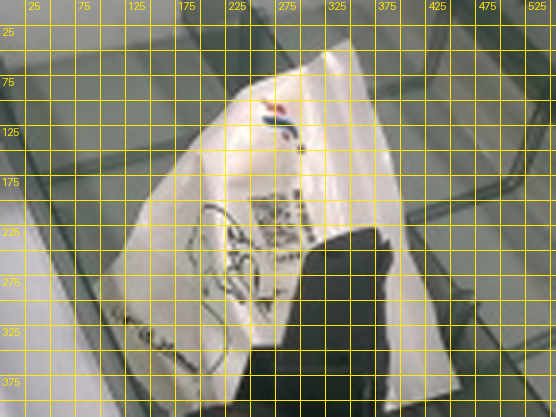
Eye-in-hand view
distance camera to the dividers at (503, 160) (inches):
10
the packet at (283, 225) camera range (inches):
7
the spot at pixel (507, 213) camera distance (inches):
9
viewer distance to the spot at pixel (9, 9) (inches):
9
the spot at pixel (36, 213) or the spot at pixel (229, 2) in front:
spot at pixel (36, 213)
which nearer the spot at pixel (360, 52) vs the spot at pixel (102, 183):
spot at pixel (102, 183)
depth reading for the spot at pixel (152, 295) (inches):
7
